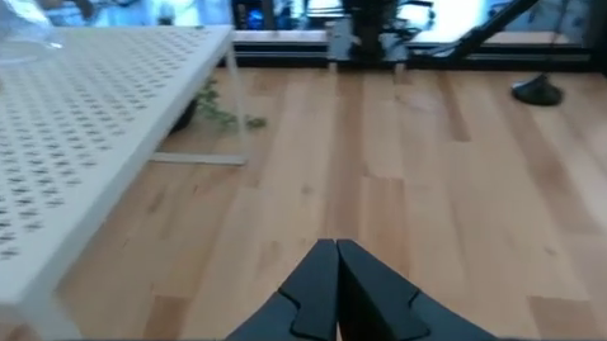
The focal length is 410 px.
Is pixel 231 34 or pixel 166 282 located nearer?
pixel 166 282

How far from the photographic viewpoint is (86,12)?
12.023 feet

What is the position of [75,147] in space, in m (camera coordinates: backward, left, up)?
(-0.236, 0.131, 0.013)

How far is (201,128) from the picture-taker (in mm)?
562

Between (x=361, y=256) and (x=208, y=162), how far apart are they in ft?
1.387

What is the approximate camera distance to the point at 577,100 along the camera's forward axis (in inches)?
22.87

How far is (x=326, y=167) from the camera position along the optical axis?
0.477 meters

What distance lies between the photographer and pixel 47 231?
0.575ft

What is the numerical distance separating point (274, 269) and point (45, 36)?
30.1 cm

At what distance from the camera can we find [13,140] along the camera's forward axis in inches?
9.65

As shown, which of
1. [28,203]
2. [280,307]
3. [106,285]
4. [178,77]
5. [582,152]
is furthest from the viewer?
[582,152]

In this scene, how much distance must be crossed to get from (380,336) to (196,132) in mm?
519

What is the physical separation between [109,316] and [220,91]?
415 millimetres

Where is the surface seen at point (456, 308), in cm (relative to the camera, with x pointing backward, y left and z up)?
(-31.5, -11.9, -10.8)

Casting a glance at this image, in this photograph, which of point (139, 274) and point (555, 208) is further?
point (555, 208)

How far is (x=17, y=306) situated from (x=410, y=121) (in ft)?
1.617

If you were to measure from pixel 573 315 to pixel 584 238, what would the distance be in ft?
0.310

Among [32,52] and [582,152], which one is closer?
[32,52]

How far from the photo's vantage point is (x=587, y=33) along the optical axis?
655 millimetres

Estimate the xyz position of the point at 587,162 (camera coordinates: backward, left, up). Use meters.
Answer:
(-0.464, -0.320, 0.008)

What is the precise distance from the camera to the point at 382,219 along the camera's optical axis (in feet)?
1.320

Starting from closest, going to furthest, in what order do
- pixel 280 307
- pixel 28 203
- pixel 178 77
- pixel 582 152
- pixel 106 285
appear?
pixel 280 307 < pixel 28 203 < pixel 178 77 < pixel 106 285 < pixel 582 152

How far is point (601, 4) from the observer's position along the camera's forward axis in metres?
0.617
